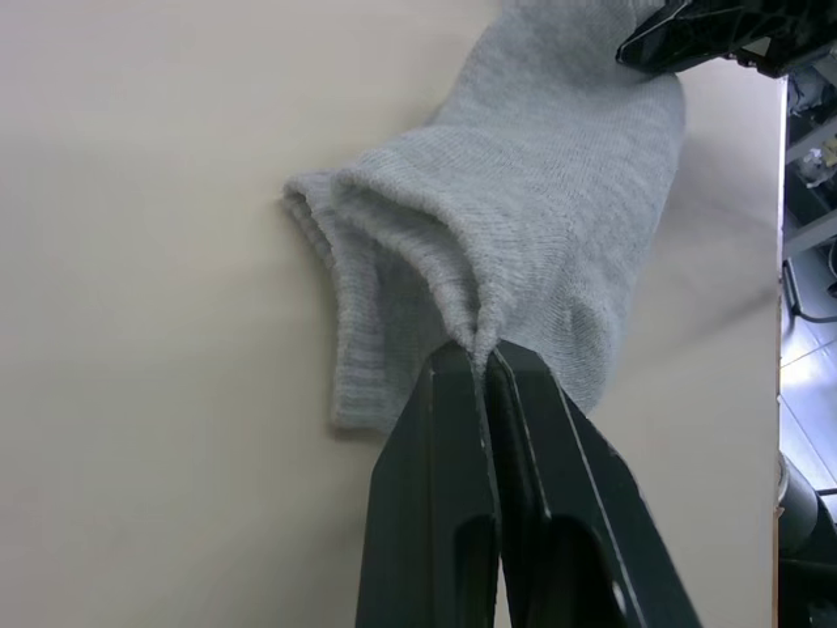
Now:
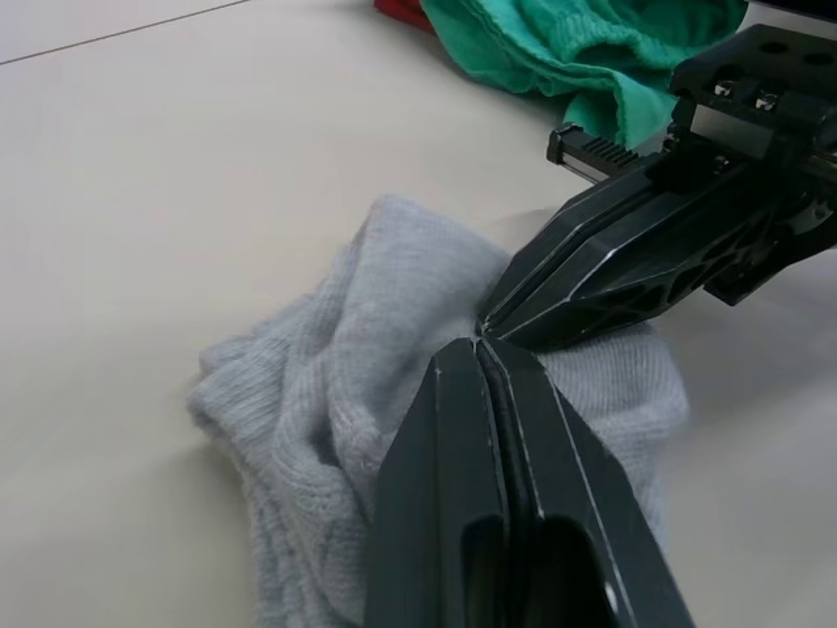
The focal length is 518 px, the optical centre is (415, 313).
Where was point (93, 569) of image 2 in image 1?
[185, 200]
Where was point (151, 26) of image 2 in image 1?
out of view
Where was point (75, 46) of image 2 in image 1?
out of view
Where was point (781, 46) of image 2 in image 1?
out of view
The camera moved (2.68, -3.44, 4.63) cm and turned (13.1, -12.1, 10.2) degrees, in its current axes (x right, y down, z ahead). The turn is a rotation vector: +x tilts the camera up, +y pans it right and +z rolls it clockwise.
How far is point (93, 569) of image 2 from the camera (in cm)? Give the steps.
In image 1: (185, 200)
Lens distortion: small
With the camera's turn undone = (185, 200) rotated by (-13.1, 12.1, -10.2) degrees = (304, 353)
Disparity in y = 353 - 569 = -216 px
Pixels from centre = 353 - 313 = 40 px
Depth = (focal length * move down - pixels from centre * move ahead) / disparity = (518 * (-3.44) - 40 * 4.63) / (-216) = (-1781.92 - 185.2) / (-216) = -1967.12 / (-216) = 9.1 cm
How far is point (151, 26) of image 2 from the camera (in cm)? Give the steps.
In image 1: out of view, so can't triangulate
Depth ≈ 23.8 cm
